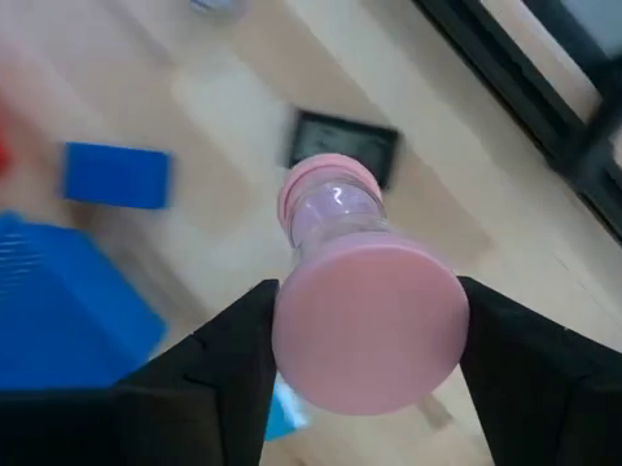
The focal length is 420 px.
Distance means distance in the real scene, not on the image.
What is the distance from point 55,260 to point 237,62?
150 mm

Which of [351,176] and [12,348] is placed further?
[12,348]

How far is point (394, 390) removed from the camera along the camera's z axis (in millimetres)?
95

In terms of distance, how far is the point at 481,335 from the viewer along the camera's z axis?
0.083 metres

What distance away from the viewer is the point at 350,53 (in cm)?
24.3

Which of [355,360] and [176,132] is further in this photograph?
[176,132]

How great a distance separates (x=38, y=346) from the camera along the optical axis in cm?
29.6

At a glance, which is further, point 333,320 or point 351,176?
point 351,176

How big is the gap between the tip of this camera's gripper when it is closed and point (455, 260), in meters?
0.156

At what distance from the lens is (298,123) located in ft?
0.795

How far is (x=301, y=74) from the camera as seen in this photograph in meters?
0.249

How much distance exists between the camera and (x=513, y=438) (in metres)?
0.073

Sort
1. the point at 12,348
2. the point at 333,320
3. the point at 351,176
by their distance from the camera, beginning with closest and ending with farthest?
the point at 333,320 → the point at 351,176 → the point at 12,348

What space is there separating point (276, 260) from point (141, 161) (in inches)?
3.95

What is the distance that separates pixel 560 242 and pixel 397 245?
0.197m

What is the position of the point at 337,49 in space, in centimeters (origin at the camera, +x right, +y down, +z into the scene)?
(1.6, -10.7, 24.4)

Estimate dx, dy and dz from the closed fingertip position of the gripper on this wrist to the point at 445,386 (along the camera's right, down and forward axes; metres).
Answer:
(0.067, 0.078, 0.150)

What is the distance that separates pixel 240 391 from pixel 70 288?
0.605ft

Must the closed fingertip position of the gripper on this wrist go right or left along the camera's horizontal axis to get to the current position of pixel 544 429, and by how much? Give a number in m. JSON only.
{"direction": "right", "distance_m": 0.020}

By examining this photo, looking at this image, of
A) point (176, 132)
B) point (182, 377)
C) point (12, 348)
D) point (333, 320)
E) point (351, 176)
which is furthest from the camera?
point (12, 348)

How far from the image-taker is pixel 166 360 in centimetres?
6.8

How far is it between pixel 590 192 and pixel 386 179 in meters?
0.109

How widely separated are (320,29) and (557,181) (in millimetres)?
163

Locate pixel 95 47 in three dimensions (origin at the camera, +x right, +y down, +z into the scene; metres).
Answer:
(-0.134, -0.116, 0.268)

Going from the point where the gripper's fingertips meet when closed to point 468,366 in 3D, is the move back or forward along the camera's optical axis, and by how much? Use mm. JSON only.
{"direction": "back", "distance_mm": 19}

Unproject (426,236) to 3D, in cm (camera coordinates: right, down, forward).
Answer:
(6.9, 0.2, 24.9)

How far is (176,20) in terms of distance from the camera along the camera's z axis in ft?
0.845
